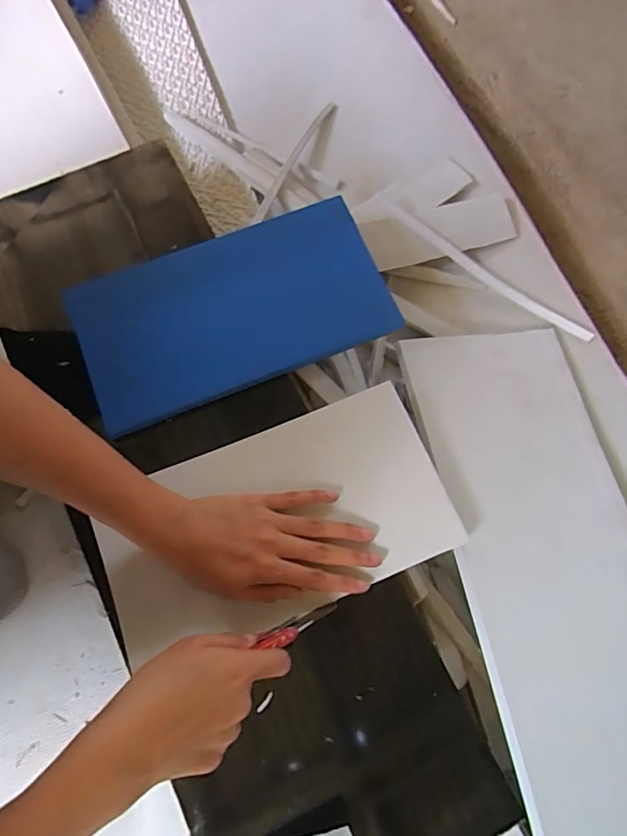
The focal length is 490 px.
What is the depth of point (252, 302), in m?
0.455
